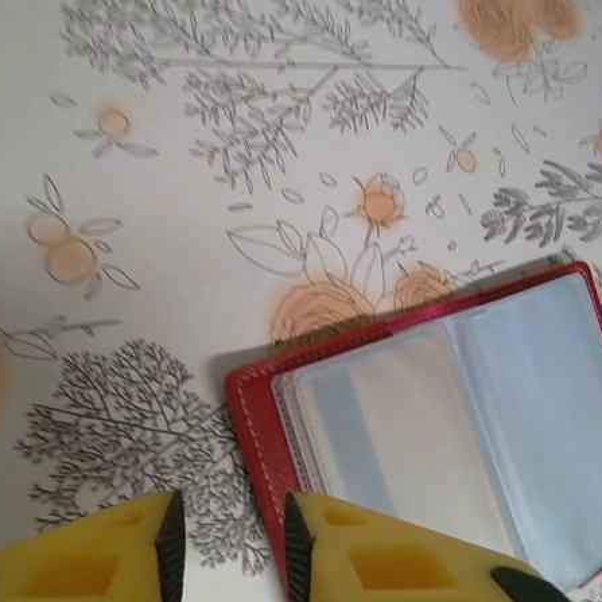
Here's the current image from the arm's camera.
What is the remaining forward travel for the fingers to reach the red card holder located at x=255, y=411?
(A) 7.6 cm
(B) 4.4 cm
(B) 4.4 cm
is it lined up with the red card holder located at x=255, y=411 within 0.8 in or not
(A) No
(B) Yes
(B) Yes
